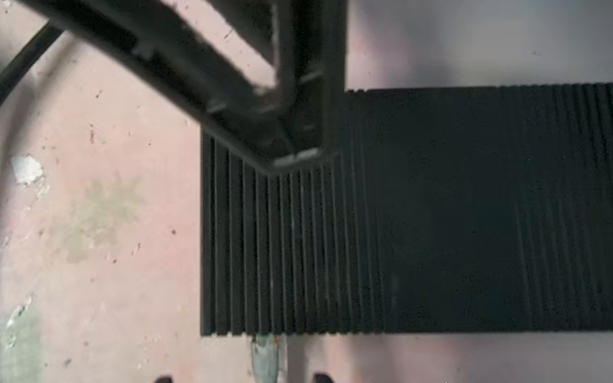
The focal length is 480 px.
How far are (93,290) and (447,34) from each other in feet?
0.494

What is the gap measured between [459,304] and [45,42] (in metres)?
0.158

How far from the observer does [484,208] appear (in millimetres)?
172

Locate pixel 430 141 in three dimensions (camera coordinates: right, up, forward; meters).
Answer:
(0.041, 0.017, 0.175)

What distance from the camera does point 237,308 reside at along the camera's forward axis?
0.157 m

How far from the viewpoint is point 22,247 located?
15.8cm

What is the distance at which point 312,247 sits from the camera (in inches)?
6.28

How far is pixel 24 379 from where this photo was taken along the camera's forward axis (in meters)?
0.156

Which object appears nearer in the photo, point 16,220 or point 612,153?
point 16,220

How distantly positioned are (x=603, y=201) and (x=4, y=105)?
0.683 feet

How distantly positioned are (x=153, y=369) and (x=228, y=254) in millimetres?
43

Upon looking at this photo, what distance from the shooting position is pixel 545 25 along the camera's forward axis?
0.609 feet

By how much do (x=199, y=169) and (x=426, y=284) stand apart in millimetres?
79

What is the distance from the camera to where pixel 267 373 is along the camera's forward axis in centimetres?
15.9

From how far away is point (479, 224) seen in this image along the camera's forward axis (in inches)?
6.72

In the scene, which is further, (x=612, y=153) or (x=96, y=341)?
(x=612, y=153)

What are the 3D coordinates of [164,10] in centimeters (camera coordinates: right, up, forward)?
(-2.1, 2.5, 6.6)

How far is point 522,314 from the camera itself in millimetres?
168

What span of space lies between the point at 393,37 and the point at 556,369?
0.114 m

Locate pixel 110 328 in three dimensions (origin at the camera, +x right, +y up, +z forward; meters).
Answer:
(-0.065, -0.042, 0.160)
